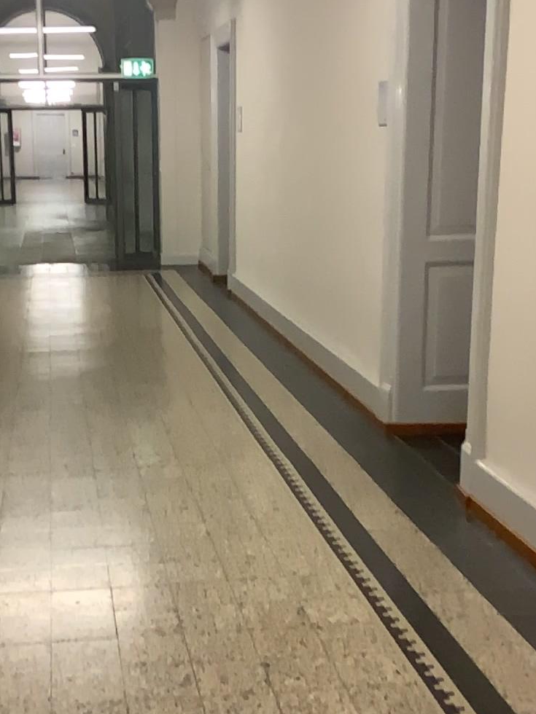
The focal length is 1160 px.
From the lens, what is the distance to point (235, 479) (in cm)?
495

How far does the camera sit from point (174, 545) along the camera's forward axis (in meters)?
4.22

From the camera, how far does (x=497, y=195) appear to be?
4.47 metres

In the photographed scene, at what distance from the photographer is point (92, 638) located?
345 cm

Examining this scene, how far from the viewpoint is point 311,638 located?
3475 millimetres

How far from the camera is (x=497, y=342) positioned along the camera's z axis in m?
4.51

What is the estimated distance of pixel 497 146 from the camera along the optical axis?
4.47 meters

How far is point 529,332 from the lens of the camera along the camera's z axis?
4.24 m

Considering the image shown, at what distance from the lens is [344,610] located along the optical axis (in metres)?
3.67
